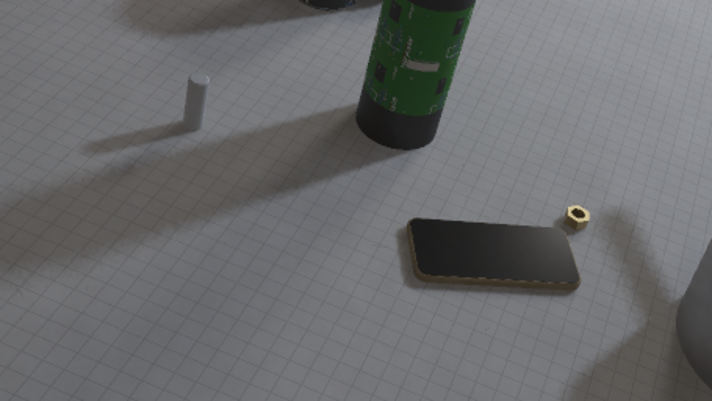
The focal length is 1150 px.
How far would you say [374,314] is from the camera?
0.881m

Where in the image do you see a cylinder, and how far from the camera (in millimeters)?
(196, 101), 975 millimeters

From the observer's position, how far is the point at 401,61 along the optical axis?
971 mm

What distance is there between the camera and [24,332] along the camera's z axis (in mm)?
811

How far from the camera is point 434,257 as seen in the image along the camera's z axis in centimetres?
92.6

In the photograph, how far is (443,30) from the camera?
0.947 meters

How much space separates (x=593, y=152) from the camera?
1.085m

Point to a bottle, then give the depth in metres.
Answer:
(429, 0), 0.927 metres

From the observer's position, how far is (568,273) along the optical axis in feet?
3.090
